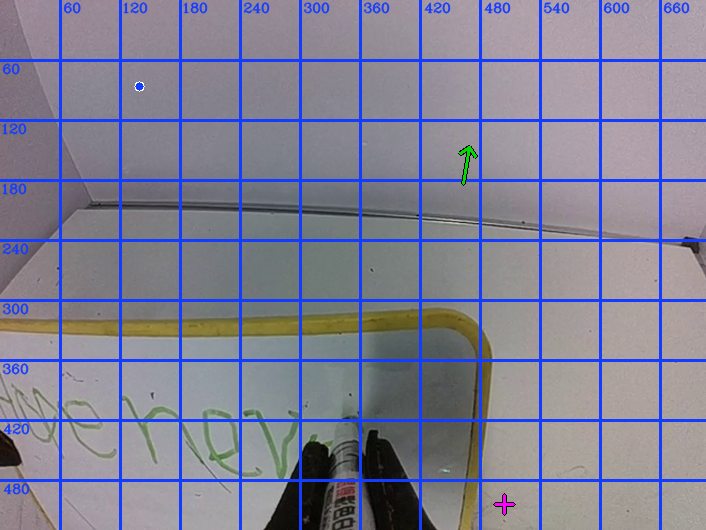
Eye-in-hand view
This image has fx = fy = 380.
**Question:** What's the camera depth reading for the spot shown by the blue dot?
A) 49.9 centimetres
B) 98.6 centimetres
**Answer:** A

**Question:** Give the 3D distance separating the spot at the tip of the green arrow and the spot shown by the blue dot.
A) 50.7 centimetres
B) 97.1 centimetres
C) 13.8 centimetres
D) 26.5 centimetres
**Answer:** A

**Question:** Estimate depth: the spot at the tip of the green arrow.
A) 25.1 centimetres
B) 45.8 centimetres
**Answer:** B

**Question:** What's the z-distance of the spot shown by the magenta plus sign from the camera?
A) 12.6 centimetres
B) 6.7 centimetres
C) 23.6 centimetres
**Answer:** C

